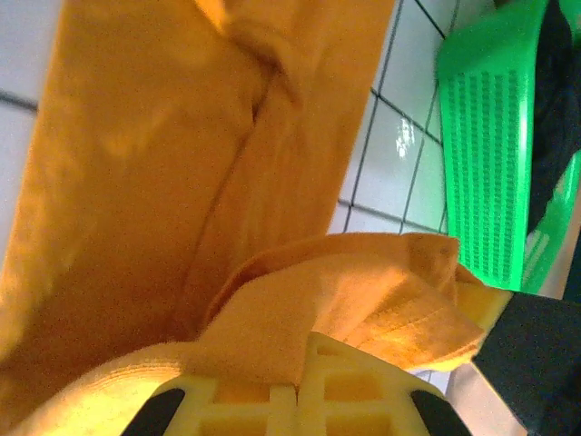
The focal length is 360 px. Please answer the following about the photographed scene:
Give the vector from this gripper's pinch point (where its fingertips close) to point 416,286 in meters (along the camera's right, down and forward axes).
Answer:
(0.049, -0.008, 0.048)

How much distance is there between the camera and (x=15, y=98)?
0.480 feet

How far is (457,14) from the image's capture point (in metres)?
0.39

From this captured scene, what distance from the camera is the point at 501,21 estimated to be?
322 mm

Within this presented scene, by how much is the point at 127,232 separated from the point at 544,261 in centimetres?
56.2

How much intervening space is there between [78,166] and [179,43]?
82 mm

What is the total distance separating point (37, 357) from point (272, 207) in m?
0.15

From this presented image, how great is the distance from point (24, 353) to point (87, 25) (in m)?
0.15

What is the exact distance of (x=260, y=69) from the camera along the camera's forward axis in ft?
0.73

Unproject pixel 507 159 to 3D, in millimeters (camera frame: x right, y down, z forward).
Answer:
(212, -59, 345)

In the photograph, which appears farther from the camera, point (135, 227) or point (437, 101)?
point (437, 101)

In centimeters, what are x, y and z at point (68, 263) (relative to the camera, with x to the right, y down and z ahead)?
(-10.4, 2.1, 16.9)

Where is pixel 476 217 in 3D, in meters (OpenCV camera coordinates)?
(0.218, -0.003, 0.415)

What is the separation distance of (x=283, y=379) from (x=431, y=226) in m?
0.42

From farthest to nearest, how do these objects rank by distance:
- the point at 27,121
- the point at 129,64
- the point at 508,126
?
the point at 508,126
the point at 129,64
the point at 27,121

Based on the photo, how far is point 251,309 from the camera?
0.297ft

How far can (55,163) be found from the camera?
159 mm

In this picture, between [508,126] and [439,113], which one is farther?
[439,113]

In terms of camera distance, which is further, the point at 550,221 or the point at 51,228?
the point at 550,221

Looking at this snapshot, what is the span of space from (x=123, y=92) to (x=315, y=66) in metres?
0.13

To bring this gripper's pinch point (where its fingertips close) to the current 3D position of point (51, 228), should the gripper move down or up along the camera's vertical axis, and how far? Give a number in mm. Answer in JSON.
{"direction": "up", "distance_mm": 30}

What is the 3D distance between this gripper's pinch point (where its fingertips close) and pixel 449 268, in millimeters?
103

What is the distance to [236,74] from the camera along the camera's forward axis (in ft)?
0.70

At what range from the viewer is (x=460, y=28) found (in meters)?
0.40

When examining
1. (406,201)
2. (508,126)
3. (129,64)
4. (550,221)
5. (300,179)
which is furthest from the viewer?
(550,221)

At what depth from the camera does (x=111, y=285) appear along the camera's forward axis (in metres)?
0.18

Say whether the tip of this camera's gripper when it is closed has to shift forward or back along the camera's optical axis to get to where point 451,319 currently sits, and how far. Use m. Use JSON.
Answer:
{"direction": "forward", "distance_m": 0.052}
